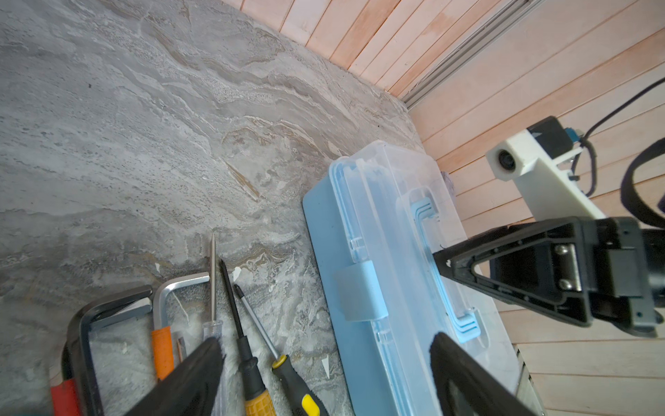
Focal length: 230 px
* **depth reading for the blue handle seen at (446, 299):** 21.8 centimetres
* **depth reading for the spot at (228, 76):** 30.1 centimetres
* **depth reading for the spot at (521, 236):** 16.6 centimetres
